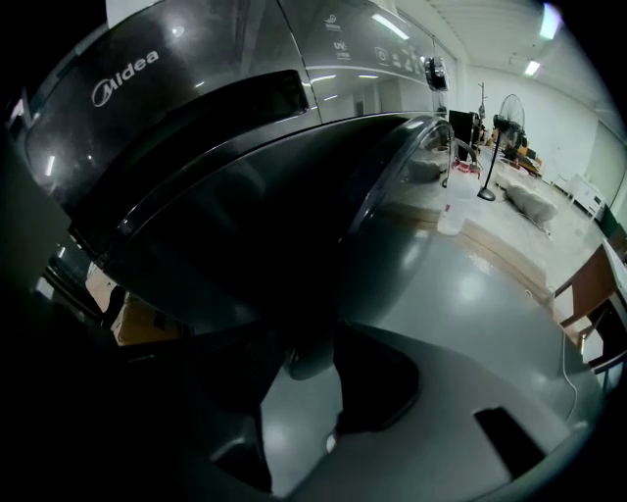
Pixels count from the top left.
Q: Say the depth of the spot at (x=450, y=291). No need to be exact. Use a full sentence.
A: In this image, the depth of the spot at (x=450, y=291) is roughly 615 mm.
